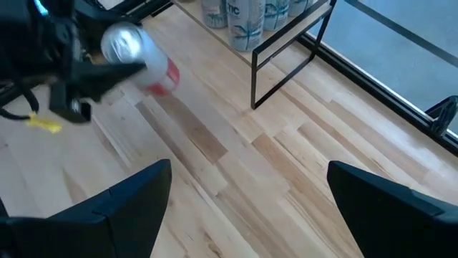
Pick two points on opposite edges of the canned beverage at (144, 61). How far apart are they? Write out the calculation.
Real span: about 12.1 cm
Endpoints: (107, 29), (175, 89)
Span in pixels = sqrt((175 - 107)^2 + (89 - 29)^2) = 91 px
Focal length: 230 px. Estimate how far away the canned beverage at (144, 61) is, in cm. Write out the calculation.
Depth = focal length * real span / span in pixels = 230 * 12.1 / 91 = 30.6 cm
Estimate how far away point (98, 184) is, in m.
0.47
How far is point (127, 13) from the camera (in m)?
0.64
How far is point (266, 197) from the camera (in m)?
0.44
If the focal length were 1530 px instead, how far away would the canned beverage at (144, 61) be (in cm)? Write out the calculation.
Depth = focal length * real span / span in pixels = 1530 * 12.1 / 91 = 203.4 cm
